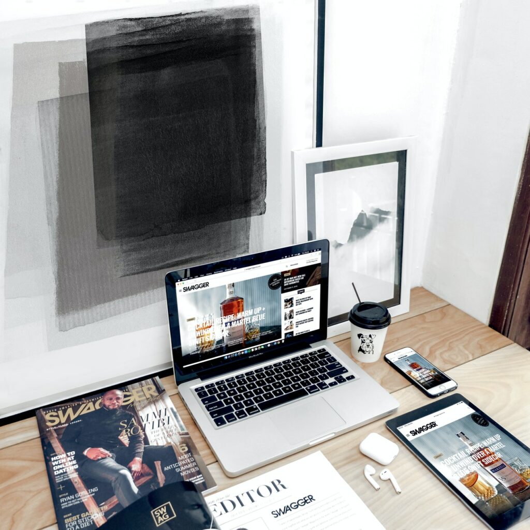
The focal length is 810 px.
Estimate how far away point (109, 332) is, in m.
1.35
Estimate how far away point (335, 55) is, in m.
1.37
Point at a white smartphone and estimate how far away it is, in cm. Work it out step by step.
Position in the image: (420, 372)
Edge pixels: (390, 352), (450, 391)
Span in pixels = sqrt((450 - 390)**2 + (391 - 352)**2) = 72 px
True span ~ 12.4 cm
Depth = focal length * true span / span in pixels = 810 * 12.4 / 72 = 139.5 cm
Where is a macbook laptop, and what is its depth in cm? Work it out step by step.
Position in the image: (265, 357)
Edge pixels: (218, 262), (310, 444)
Span in pixels = sqrt((310 - 218)**2 + (444 - 262)**2) = 204 px
True span ~ 34.3 cm
Depth = focal length * true span / span in pixels = 810 * 34.3 / 204 = 136.2 cm
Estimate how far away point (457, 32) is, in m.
1.49
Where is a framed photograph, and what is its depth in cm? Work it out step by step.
Position in the image: (357, 220)
Edge pixels: (348, 145), (348, 329)
Span in pixels = 329 - 145 = 184 px
True span ~ 34.1 cm
Depth = focal length * true span / span in pixels = 810 * 34.1 / 184 = 150.1 cm
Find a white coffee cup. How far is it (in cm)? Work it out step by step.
Position in the image: (368, 330)
Edge pixels: (365, 362), (371, 302)
Span in pixels = sqrt((371 - 365)**2 + (362 - 302)**2) = 60 px
True span ~ 10.7 cm
Depth = focal length * true span / span in pixels = 810 * 10.7 / 60 = 144.4 cm
